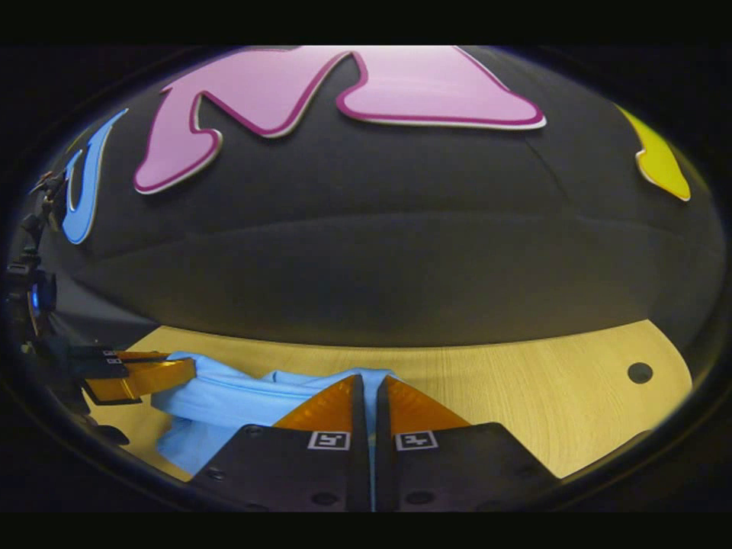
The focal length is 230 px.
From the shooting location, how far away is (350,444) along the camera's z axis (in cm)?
5.8

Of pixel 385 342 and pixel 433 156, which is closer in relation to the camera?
pixel 433 156

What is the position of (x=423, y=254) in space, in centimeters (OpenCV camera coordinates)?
(5.0, -2.1, 19.9)

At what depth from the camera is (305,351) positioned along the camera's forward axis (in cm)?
33.1

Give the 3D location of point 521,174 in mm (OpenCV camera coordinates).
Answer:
(125, -96, 132)

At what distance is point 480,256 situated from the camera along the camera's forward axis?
19.2 centimetres

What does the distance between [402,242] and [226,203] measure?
0.17 meters

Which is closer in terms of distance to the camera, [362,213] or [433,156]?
[433,156]

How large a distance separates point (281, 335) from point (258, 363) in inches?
2.81

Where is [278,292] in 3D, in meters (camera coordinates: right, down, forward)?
(-0.100, 0.022, 0.251)

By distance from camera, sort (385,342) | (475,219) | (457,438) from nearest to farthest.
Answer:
(457,438), (475,219), (385,342)

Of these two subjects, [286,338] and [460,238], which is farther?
[286,338]

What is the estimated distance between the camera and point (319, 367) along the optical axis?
0.987 feet

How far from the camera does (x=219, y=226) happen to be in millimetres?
191

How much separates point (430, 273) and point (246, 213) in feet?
0.60

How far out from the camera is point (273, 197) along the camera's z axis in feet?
0.56

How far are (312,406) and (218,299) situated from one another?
0.869 ft

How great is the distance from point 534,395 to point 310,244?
12.95 inches

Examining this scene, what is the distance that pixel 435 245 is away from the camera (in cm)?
19.1

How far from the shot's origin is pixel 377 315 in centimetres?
26.2

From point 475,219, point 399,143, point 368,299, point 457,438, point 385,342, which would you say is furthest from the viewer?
point 385,342

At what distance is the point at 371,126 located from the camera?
0.12 meters

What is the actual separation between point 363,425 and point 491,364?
26.3 centimetres
